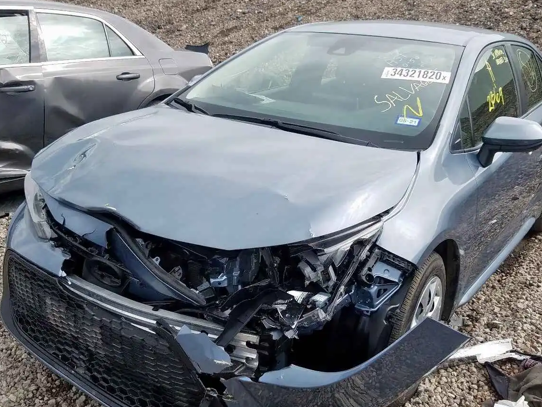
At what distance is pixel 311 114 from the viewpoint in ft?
10.2

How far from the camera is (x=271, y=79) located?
11.7 ft

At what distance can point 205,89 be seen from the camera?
3610 mm

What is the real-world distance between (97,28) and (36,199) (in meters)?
2.97

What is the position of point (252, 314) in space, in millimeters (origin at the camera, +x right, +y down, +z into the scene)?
(-62, 382, 2018)

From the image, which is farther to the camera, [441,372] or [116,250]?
[441,372]

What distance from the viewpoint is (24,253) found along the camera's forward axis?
8.26 feet

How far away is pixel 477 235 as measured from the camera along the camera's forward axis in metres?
3.03

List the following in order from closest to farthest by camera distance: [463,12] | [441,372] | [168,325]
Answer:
[168,325]
[441,372]
[463,12]

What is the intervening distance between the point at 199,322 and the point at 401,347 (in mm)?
726

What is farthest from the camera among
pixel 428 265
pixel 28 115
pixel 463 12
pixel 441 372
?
pixel 463 12

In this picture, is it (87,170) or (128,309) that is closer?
(128,309)

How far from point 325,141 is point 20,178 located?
273cm

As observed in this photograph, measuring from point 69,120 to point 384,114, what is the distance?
277 centimetres

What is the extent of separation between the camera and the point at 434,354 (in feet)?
6.88

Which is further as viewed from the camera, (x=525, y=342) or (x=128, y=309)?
(x=525, y=342)

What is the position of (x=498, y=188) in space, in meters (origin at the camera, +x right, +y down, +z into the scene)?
(1.24, -0.08, 3.22)

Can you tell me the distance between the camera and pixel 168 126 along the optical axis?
3.01 metres

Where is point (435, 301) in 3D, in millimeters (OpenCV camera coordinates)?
(772, 458, 2737)

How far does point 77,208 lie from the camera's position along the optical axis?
2.36 m

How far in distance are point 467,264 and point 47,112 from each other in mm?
3302

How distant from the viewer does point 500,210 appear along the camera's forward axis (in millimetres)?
3327

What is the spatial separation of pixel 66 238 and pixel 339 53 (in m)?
1.97
